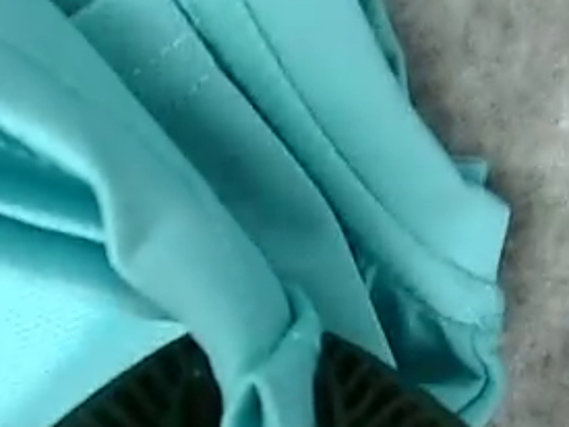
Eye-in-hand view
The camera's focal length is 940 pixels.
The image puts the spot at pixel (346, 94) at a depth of 14.8 cm.
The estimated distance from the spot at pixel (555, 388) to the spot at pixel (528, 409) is 0.7 cm.
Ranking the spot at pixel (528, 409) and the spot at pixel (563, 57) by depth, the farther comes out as the spot at pixel (528, 409).
